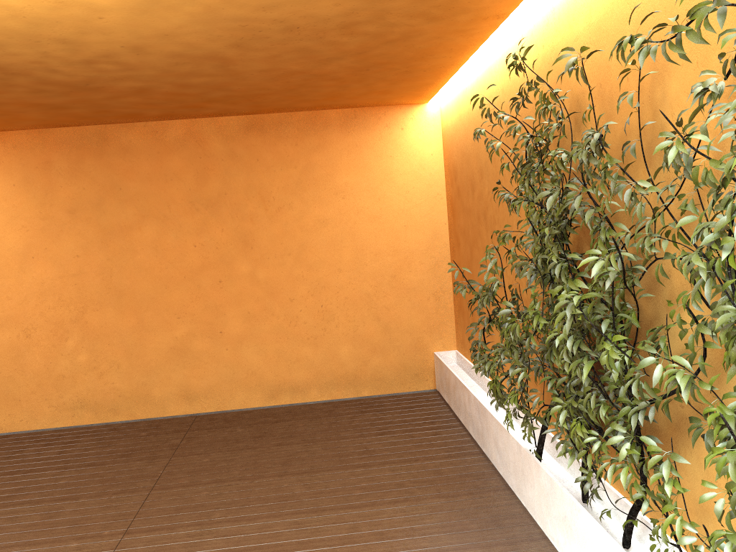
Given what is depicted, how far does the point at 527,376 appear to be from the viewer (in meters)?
2.92

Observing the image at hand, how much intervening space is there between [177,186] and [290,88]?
5.92 ft

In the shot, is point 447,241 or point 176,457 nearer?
point 176,457

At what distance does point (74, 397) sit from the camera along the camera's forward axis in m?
6.51

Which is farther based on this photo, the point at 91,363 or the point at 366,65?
the point at 91,363

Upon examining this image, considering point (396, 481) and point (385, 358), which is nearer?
point (396, 481)

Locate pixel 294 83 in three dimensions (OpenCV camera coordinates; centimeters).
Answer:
(-60, -156, 516)

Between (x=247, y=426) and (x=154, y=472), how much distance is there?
1133 millimetres

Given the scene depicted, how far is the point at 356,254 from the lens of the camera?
21.8 ft

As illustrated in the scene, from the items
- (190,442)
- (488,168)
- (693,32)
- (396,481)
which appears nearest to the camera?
(693,32)

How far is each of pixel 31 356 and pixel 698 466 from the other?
6.14 meters

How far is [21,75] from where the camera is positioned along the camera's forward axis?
4286 millimetres

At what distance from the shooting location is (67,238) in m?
6.38

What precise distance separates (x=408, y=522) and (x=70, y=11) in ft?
11.1

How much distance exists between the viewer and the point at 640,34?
6.30ft

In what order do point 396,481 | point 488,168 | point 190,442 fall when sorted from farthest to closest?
1. point 190,442
2. point 488,168
3. point 396,481

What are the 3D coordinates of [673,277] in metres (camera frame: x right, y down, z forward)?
(1.21, 0.01, 2.52)

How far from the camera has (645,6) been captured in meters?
2.56

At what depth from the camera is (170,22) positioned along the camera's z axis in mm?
3461

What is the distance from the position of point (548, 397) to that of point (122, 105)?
4201 millimetres

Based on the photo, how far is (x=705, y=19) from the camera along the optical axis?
163 cm

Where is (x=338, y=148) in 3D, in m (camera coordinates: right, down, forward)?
(-0.30, -1.31, 6.53)

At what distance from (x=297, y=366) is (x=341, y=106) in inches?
106
